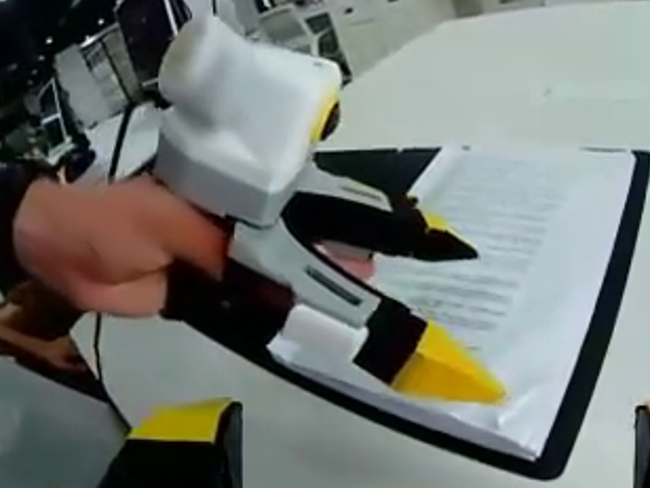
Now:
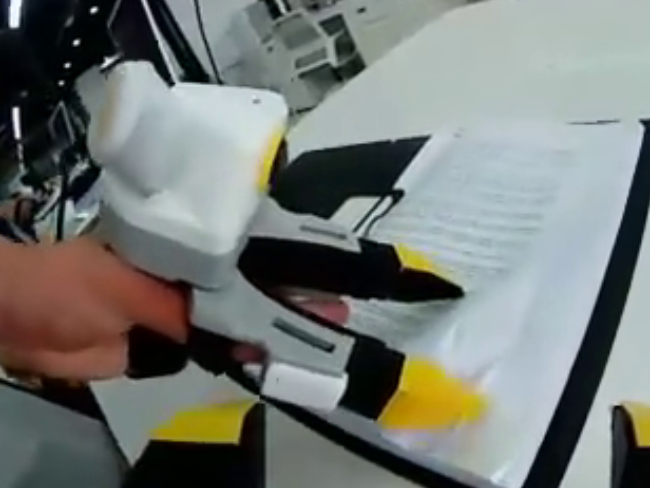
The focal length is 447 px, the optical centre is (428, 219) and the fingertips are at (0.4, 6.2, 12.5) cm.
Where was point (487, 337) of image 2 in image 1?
[501, 325]
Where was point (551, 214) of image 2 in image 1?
[553, 228]
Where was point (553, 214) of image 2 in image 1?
[555, 228]
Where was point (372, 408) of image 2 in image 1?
[387, 370]
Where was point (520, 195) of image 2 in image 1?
[524, 209]
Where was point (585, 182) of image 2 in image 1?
[583, 202]
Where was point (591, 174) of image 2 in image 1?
[588, 195]
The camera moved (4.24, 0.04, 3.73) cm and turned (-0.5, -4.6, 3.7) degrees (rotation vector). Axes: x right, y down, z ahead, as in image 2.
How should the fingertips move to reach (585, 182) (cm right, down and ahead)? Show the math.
In image 1: (583, 202)
Lens distortion: small
Without the rotation = (583, 202) rotated by (0.5, 4.6, -3.7) degrees = (623, 186)
Shift in x = 623 − 585 = 38 px
Pixels from centre = 623 − 428 = 195 px
Depth = (focal length × move right − pixels from centre × move ahead) ÷ shift = (447 × 4.24 − 195 × 3.73) ÷ 38 = (1895.28 − 727.35) ÷ 38 = 1167.93 ÷ 38 = 30.7 cm
Right of the camera ≈ 11.3 cm
Down from the camera ≈ -2.7 cm
From the fingertips = (right, down, depth) − fingertips = (11.3, -2.7, 30.7) − (0.4, 6.2, 12.5) = (10.9, -8.9, 18.2) cm
Between the fingers? no
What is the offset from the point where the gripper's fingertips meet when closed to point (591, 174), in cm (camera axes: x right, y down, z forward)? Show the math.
In image 1: (588, 195)
Lens distortion: small
Without the rotation = (588, 195) rotated by (0.5, 4.6, -3.7) degrees = (628, 178)
Shift in x = 628 − 591 = 37 px
Pixels from centre = 628 − 428 = 200 px
Depth = (focal length × move right − pixels from centre × move ahead) ÷ shift = (447 × 4.24 − 200 × 3.73) ÷ 37 = (1895.28 − 746) ÷ 37 = 1149.28 ÷ 37 = 31.1 cm
Right of the camera ≈ 11.9 cm
Down from the camera ≈ -3.3 cm
From the fingertips = (right, down, depth) − fingertips = (11.9, -3.3, 31.1) − (0.4, 6.2, 12.5) = (11.5, -9.5, 18.6) cm
Between the fingers? no
